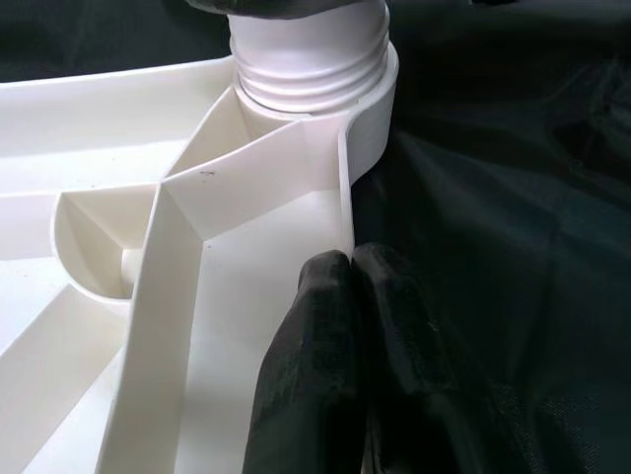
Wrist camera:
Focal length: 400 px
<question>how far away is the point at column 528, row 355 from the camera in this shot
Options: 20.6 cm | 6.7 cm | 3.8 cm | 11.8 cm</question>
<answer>11.8 cm</answer>
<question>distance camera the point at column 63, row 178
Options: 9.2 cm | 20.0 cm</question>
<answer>20.0 cm</answer>
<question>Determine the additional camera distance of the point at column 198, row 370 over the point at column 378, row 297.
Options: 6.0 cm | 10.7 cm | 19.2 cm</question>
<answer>6.0 cm</answer>
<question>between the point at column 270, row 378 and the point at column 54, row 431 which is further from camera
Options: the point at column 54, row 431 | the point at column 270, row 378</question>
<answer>the point at column 54, row 431</answer>
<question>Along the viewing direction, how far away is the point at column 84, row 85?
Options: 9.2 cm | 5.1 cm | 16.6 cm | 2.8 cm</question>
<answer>16.6 cm</answer>
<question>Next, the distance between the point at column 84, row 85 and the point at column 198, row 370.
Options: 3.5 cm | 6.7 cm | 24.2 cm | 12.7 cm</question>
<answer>12.7 cm</answer>
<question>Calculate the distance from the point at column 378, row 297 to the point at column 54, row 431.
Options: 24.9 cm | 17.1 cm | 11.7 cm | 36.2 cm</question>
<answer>11.7 cm</answer>
